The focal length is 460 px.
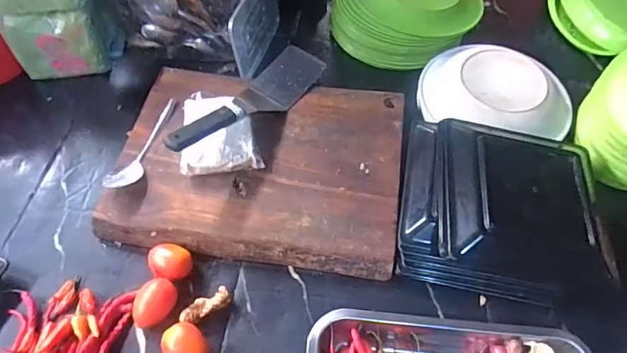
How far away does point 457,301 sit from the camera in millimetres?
539

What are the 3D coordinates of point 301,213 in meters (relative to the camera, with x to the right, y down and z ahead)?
(-0.015, 0.046, 0.564)

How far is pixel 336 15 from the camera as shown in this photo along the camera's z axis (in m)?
0.78

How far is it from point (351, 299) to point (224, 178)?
0.22 meters

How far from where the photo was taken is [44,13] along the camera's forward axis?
0.65m

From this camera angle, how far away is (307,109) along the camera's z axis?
0.66m

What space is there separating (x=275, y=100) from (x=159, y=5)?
0.22 metres

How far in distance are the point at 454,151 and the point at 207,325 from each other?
35.3 cm

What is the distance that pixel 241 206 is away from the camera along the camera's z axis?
56.9 cm

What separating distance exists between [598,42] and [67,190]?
86.6cm

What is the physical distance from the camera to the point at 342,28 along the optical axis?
0.78 metres

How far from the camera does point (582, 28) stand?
0.79 metres

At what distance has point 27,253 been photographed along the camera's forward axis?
562 millimetres

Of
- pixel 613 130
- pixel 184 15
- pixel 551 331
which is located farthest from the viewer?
pixel 184 15

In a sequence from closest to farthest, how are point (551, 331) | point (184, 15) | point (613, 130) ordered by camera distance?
point (551, 331) → point (613, 130) → point (184, 15)

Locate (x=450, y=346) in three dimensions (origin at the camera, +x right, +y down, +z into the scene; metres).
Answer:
(0.157, 0.196, 0.523)

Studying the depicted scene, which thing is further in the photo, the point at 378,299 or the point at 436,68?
the point at 436,68

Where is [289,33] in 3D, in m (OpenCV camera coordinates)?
(-0.042, -0.254, 0.812)

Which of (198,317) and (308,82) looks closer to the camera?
(198,317)

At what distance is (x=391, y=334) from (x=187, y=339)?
22.9 centimetres

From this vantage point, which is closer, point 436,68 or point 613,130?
point 613,130

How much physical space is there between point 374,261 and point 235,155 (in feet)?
0.72

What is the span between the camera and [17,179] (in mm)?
627
